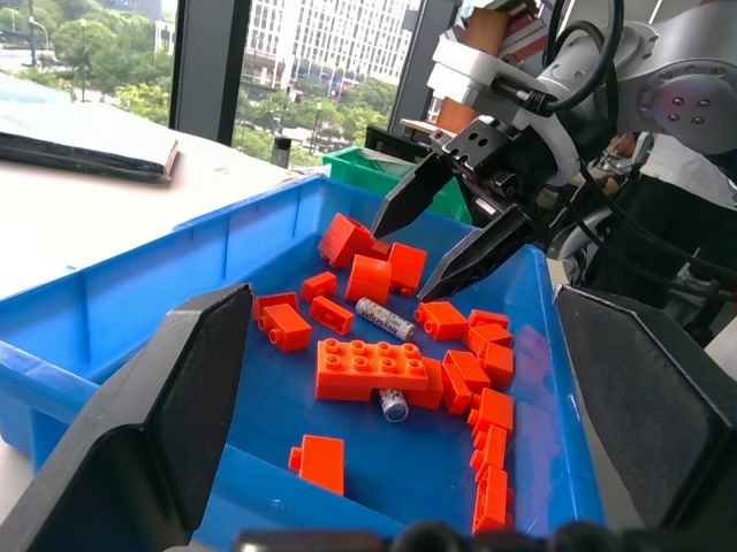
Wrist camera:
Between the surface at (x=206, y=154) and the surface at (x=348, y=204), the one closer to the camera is the surface at (x=348, y=204).
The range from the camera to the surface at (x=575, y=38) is 28.3 centimetres.
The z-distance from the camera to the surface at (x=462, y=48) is 22.2 centimetres.
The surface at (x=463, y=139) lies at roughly 27.4 centimetres from the camera.
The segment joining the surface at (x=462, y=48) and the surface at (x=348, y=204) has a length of 23.0 centimetres.
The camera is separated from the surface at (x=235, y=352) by 9.2 centimetres.
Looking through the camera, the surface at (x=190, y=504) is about 7.0 centimetres away.
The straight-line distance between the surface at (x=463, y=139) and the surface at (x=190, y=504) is 25.0 centimetres.
